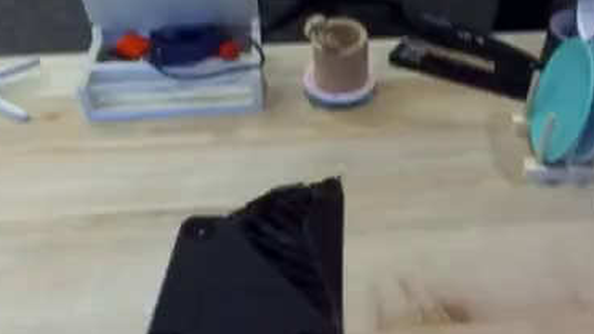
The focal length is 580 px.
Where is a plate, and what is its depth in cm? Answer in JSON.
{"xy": [562, 98], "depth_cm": 52.2}
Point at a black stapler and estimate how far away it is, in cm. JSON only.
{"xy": [445, 50], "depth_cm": 69.7}
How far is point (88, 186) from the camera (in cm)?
54.1
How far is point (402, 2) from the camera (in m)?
2.556
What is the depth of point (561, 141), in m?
0.510
